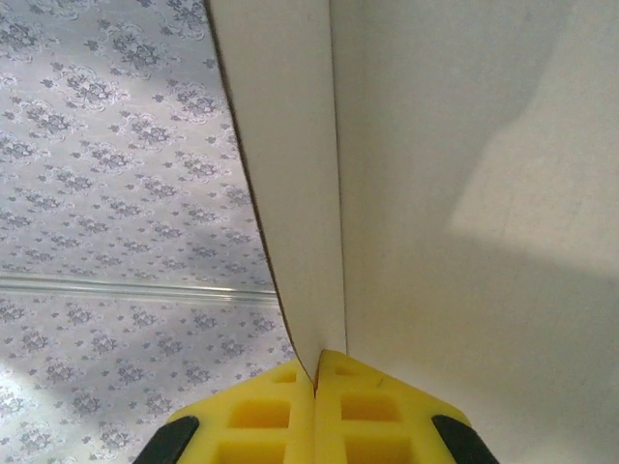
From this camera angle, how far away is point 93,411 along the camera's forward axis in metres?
0.70

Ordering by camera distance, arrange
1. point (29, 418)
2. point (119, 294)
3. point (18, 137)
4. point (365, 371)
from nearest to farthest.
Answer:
point (365, 371), point (18, 137), point (29, 418), point (119, 294)

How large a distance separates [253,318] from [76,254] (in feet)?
1.28

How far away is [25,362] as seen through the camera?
0.73 m

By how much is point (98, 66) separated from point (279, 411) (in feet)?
1.65

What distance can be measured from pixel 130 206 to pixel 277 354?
1.416 ft

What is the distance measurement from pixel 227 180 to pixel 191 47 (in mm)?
216

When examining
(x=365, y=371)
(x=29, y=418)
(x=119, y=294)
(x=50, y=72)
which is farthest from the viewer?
(x=119, y=294)

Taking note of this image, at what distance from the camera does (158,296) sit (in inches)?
33.69

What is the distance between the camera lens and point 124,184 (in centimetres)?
60.3

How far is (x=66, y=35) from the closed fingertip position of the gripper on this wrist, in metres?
0.49

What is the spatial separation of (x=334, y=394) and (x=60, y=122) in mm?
582

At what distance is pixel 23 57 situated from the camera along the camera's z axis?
434 millimetres

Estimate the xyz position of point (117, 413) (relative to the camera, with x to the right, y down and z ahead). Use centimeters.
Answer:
(-36.5, 34.1, 70.6)

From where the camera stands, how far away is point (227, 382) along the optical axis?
30.47 inches

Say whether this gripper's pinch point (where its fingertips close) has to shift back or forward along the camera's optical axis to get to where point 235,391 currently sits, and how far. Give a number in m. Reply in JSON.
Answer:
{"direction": "back", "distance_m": 0.021}

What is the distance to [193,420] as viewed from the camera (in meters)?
0.06

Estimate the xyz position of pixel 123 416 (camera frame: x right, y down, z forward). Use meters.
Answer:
(-0.354, 0.347, 0.705)

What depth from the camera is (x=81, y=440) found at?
67.2 centimetres

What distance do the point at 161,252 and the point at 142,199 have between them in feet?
0.53

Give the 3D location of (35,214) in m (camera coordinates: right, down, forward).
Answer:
(-0.482, -0.032, 0.653)

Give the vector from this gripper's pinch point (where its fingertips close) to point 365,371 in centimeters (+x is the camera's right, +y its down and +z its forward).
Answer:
(1.0, -0.6, -1.3)

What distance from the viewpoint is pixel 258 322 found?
86.3 centimetres

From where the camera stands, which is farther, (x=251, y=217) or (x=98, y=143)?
(x=251, y=217)

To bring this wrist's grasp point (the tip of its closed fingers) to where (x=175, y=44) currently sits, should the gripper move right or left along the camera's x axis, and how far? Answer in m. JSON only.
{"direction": "left", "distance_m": 0.156}

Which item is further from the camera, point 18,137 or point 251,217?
point 251,217

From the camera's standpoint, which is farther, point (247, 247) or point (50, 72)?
point (247, 247)
